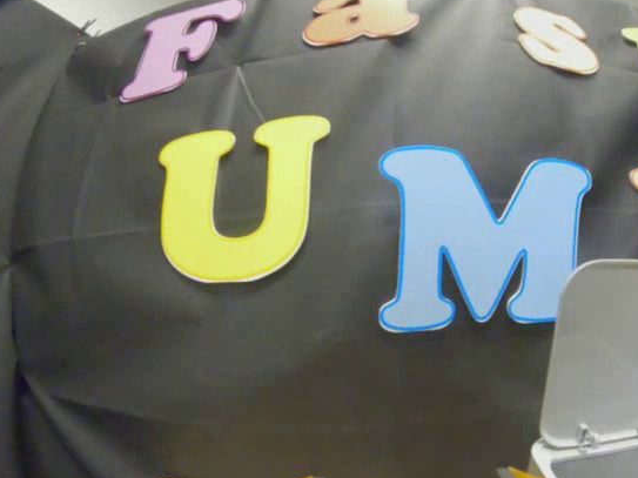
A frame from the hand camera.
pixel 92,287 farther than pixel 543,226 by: 0.14 m
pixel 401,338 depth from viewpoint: 0.56 m
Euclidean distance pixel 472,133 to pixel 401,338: 0.41 m
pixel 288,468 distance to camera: 0.56 m
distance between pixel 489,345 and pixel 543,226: 0.24 m
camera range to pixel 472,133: 0.58 m
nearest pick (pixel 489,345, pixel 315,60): pixel 489,345
